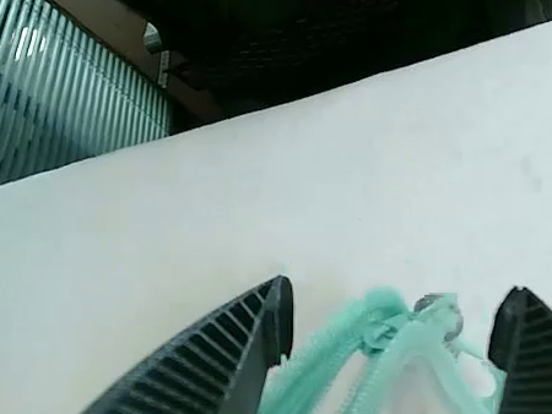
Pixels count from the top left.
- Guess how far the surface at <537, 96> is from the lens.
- Estimated at 0.375 meters.
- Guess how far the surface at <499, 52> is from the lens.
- Estimated at 0.401 meters.
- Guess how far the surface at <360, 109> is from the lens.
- Estimated at 0.430 meters.
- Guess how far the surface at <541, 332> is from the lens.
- Estimated at 0.107 meters.
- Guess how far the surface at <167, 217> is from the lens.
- Estimated at 0.463 meters.
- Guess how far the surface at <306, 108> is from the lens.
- Estimated at 0.451 meters.
